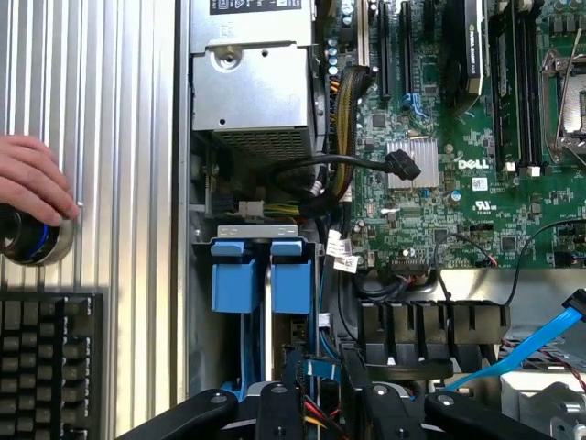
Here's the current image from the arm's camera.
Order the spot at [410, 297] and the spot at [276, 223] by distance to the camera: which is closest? the spot at [276, 223]
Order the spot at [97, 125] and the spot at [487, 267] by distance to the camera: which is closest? the spot at [487, 267]
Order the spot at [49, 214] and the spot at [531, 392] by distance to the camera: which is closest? the spot at [531, 392]
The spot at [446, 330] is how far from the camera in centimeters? approximately 24.7 centimeters
